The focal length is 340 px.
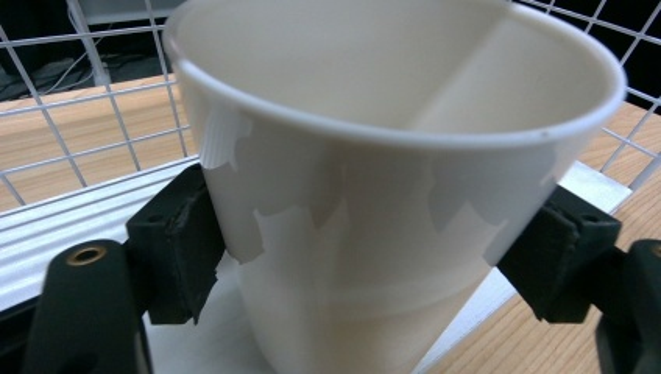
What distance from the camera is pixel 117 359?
45mm

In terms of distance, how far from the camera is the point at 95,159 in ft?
0.668

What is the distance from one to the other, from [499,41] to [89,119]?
0.262 metres

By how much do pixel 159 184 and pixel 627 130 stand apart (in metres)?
0.357

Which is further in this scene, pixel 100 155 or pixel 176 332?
pixel 100 155

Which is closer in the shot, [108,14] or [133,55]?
[108,14]

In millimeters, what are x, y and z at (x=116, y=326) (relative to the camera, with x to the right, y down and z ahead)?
(-32, 21, 50)

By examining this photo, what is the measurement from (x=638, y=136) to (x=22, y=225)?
1.344ft

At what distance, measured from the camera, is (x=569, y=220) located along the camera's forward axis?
0.071 m

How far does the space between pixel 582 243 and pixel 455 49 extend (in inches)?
2.00

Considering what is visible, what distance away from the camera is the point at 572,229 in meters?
0.069

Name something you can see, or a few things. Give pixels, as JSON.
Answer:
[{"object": "plain white paper cup", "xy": [382, 194]}]

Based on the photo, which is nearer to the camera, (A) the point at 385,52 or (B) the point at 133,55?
(A) the point at 385,52

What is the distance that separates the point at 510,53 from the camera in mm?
70

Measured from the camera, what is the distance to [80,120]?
0.762 ft

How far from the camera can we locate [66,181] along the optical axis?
0.186 meters

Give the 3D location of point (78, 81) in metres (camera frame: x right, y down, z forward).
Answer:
(-1.110, -0.465, 1.477)

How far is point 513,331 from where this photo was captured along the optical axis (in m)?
0.143
